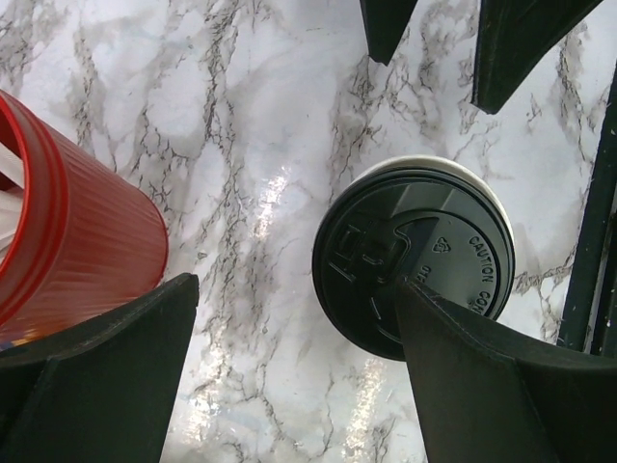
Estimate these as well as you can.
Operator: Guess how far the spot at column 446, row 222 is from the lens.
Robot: 6.1 in
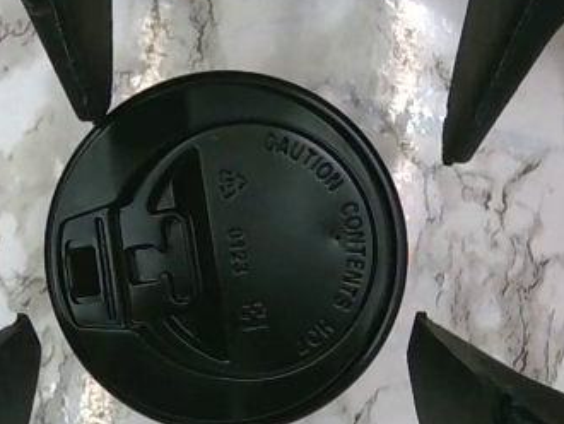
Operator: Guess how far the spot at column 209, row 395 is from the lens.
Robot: 5.9 in
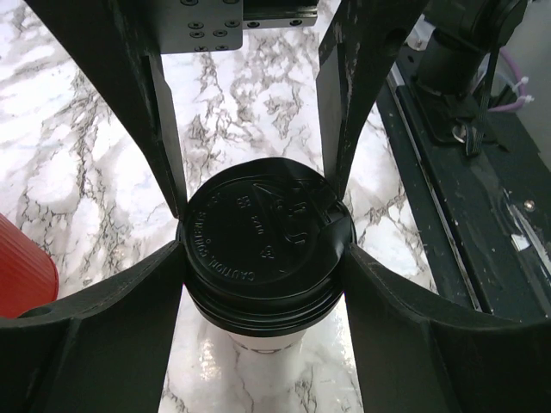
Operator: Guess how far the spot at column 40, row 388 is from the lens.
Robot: 2.4 in
